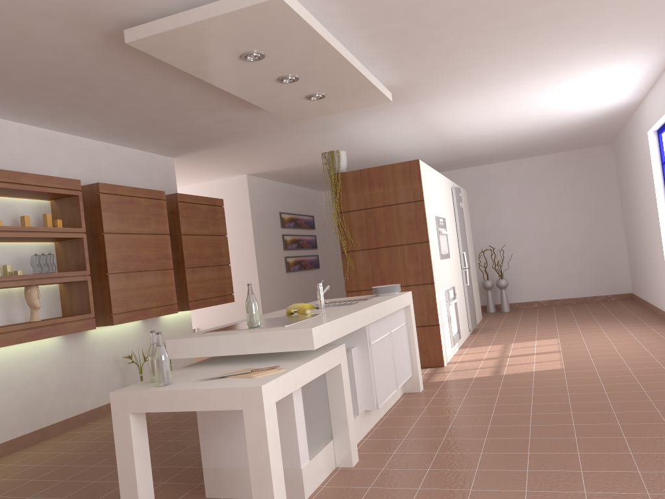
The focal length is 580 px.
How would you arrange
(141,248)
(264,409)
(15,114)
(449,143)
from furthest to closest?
(449,143) > (141,248) > (15,114) > (264,409)

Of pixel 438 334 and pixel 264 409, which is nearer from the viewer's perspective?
pixel 264 409

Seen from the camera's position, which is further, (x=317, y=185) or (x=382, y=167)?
(x=317, y=185)

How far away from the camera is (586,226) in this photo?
9356mm

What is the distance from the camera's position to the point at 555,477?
103 inches

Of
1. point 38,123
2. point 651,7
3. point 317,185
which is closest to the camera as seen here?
point 651,7

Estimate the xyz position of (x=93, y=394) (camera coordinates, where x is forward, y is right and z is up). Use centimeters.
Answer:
(497, -206, -125)

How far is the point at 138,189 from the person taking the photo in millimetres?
5286

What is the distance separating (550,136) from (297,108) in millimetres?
4708

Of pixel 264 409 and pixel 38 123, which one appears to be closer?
pixel 264 409

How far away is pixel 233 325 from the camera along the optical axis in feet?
10.8

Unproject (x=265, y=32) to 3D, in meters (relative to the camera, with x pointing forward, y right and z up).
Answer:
(3.08, -0.36, 1.16)

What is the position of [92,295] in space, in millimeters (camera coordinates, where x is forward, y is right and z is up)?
(4596, -1915, -365)

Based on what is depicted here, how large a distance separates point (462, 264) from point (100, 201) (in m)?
4.45

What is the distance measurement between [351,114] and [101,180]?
243 centimetres

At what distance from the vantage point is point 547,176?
955 cm

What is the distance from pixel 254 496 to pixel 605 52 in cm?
420

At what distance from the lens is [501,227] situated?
32.2 ft

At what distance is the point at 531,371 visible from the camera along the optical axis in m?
4.85

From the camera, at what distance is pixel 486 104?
5739 millimetres

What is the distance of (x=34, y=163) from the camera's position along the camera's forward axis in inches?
184

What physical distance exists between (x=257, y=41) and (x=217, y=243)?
11.7 feet

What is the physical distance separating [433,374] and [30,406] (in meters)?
3.31
